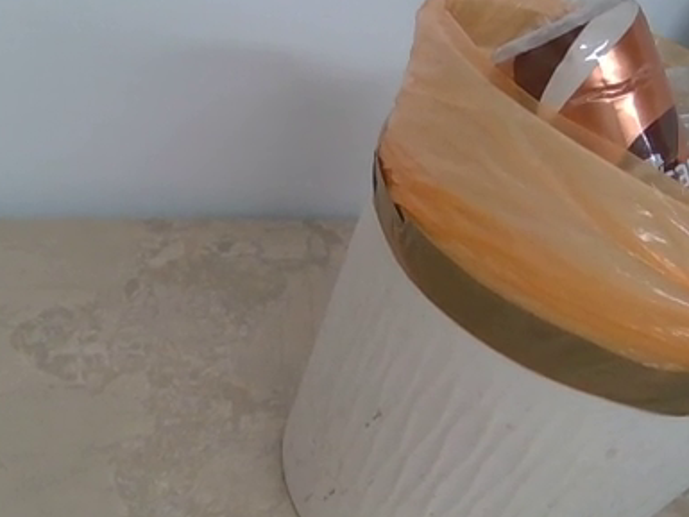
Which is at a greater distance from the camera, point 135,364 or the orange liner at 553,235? Point 135,364.
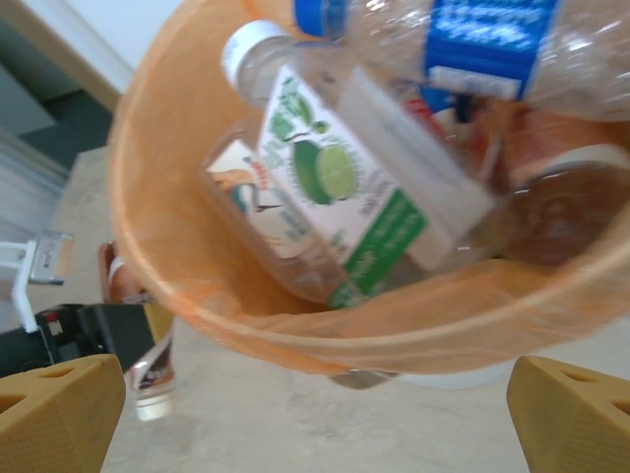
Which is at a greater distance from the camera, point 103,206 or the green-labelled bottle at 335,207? Point 103,206.
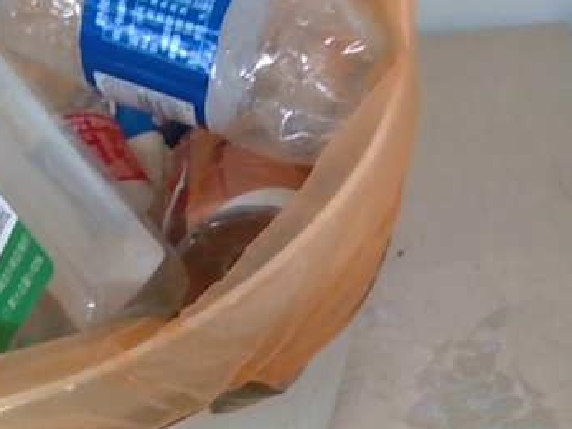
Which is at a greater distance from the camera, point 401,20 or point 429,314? Point 429,314.
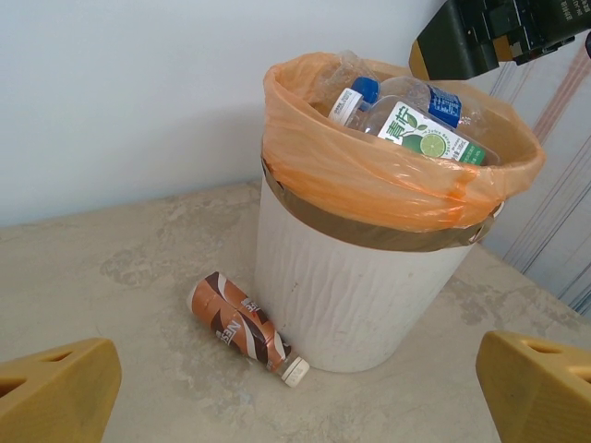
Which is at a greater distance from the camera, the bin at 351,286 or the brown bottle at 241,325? The brown bottle.
